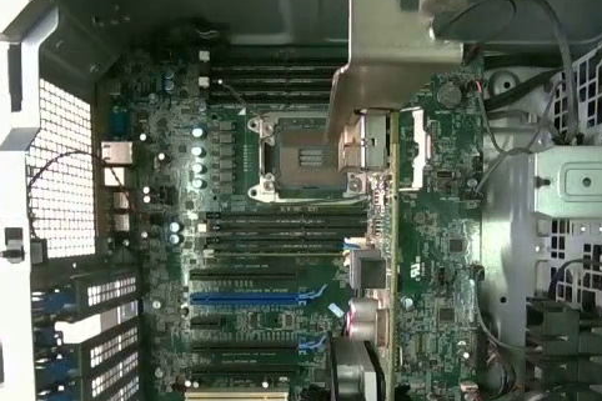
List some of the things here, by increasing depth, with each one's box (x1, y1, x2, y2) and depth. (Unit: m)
- black cable: [483, 52, 562, 71], 0.416 m
- black cable: [485, 67, 561, 112], 0.418 m

